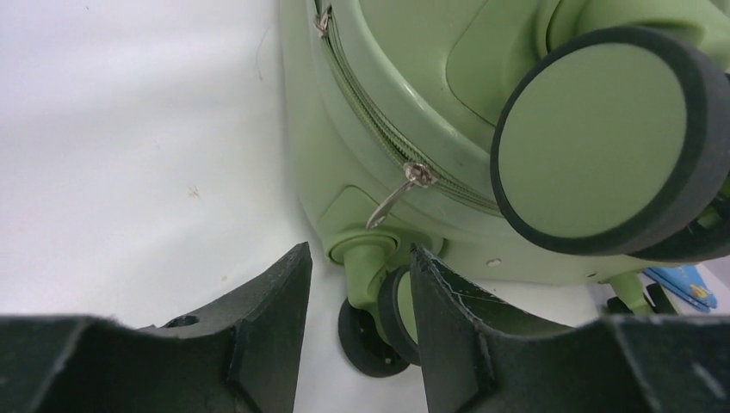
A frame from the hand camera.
(1) Viewed in portrait after an anticlockwise quarter-turn, does the sage-green suitcase at pixel (510, 125) lie toward the top or bottom?
Solution: top
(2) For a loop over y counting up from 0 in top-left-origin pixel coordinates, which is reached first, the zip at pixel (427, 175) or the caster wheel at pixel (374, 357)?
Solution: the zip
